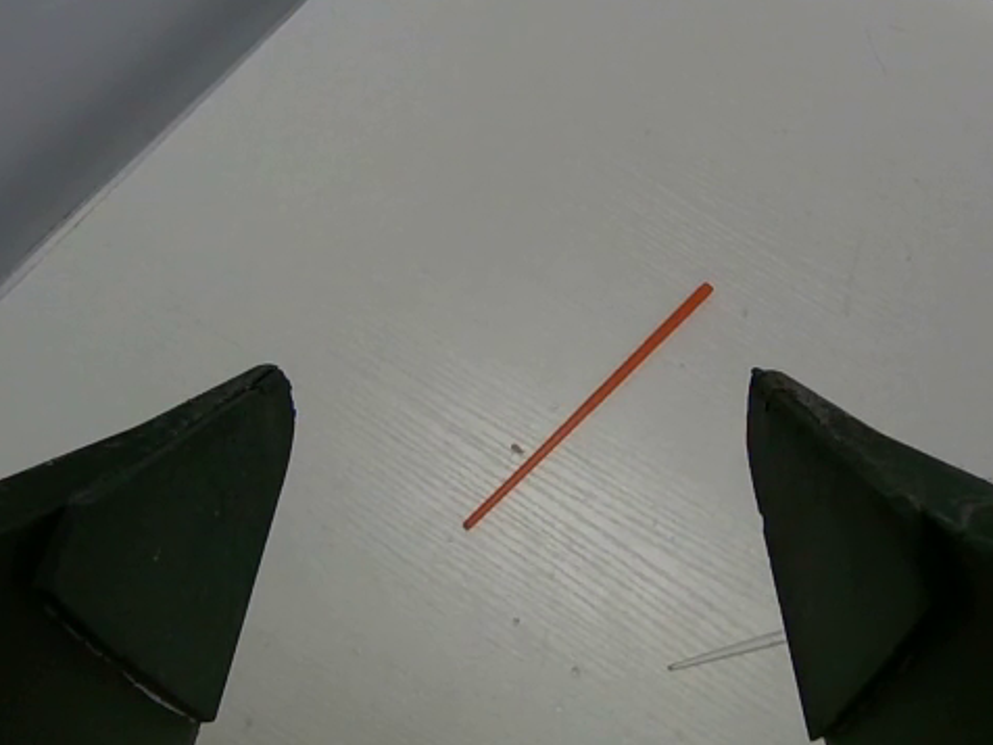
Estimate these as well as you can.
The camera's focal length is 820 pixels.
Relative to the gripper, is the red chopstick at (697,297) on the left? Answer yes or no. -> no
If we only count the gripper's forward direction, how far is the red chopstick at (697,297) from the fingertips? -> 20.8 cm
